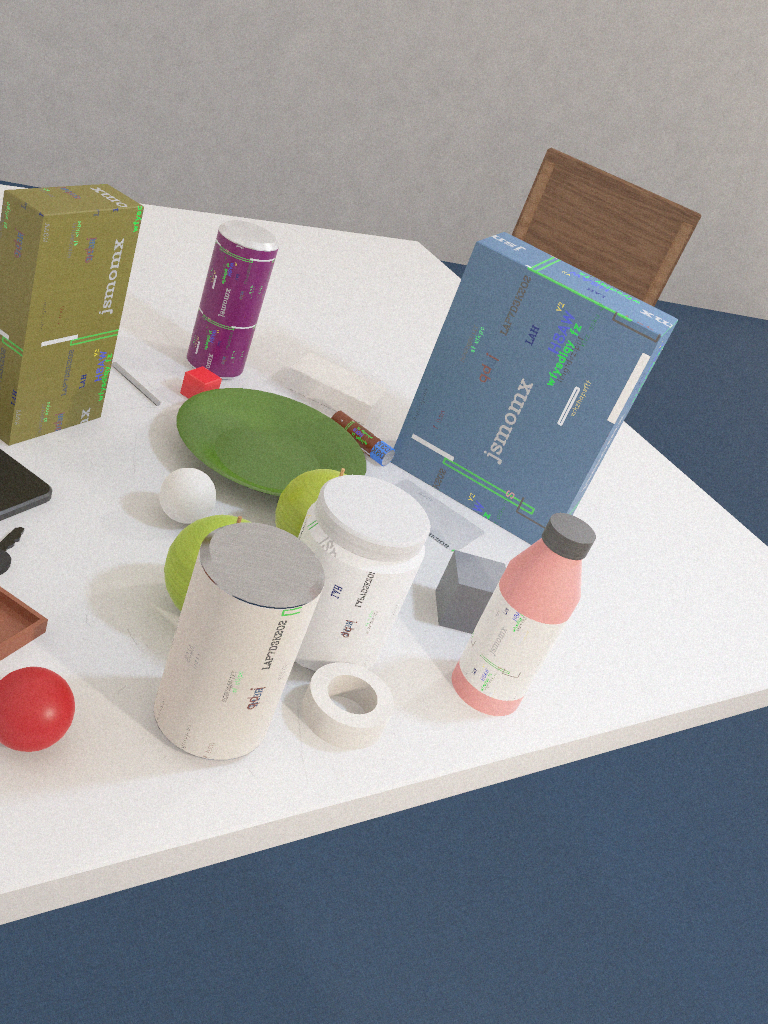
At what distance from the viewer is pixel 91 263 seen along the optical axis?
26.60 inches

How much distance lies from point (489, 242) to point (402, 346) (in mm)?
331

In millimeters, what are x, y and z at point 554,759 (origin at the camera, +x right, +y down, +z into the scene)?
(115, 167, 663)

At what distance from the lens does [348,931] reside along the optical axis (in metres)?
1.481

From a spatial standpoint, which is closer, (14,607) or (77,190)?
(14,607)

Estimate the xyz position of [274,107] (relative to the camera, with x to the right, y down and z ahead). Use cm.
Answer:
(-39.7, -146.7, 356.4)

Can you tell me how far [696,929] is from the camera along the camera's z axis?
170.9 cm

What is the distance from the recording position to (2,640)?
55.8 cm

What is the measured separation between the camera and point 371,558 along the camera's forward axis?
57.3 centimetres

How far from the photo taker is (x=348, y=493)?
0.598m

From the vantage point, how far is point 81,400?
748 millimetres

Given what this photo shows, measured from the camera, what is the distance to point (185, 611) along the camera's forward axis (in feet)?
1.663

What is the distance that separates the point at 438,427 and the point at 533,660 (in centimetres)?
27.8

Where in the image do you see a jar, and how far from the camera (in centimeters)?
(360, 567), 57.4 centimeters

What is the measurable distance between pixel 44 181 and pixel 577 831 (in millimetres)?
2822

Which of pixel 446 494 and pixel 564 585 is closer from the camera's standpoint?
pixel 564 585

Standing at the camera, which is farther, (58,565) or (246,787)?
(58,565)

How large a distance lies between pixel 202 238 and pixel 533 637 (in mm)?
746
